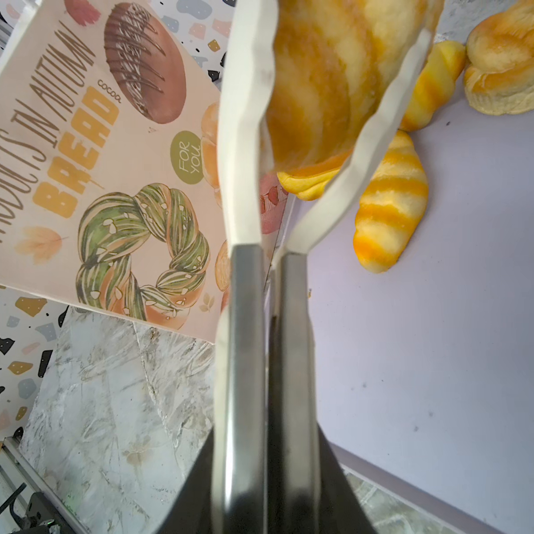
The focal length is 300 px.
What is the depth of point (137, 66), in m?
0.208
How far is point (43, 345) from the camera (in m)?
0.675
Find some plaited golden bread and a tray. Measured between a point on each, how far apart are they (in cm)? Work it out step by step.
Plaited golden bread: at (392, 204), depth ≈ 25.6 cm
Tray: at (487, 351), depth ≈ 21.2 cm
Difference in the image plane ≈ 11.6 cm
Depth difference = 25.6 - 21.2 = 4.4 cm
Distance = √(difference in the image plane² + depth difference²) = √(11.6² + 4.4²) = 12.4 cm
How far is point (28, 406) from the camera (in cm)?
65.0
